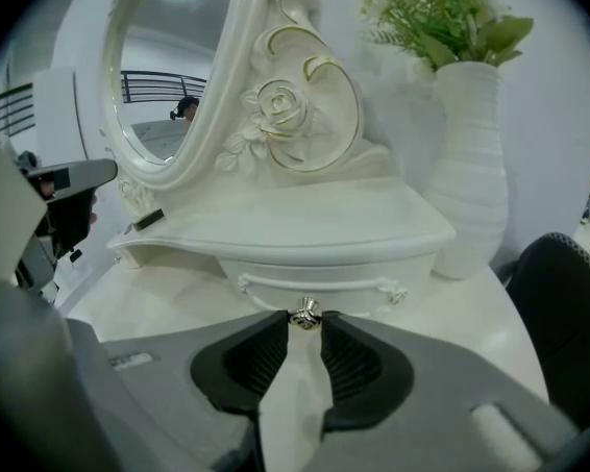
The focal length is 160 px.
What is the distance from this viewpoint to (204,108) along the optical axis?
6.40 inches

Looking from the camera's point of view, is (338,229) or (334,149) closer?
(338,229)

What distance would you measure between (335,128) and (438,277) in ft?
0.66

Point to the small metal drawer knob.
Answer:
(304, 317)

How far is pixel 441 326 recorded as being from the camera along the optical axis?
0.10 metres

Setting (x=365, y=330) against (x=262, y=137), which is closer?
(x=365, y=330)

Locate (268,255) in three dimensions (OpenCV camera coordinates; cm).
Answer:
(-1.6, 1.2, 9.6)

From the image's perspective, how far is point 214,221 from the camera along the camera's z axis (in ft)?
0.54

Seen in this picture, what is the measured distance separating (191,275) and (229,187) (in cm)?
16.3

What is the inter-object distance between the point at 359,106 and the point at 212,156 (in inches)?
8.40

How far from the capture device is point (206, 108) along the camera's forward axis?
162 mm

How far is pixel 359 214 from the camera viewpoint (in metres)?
0.11

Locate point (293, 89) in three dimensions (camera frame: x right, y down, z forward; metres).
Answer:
(-0.004, -0.155, 0.130)

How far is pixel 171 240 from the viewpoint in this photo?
0.509 ft

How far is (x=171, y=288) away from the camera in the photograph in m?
0.23

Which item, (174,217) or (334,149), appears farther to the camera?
(174,217)

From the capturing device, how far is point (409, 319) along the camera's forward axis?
0.382 feet

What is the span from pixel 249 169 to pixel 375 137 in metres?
0.17
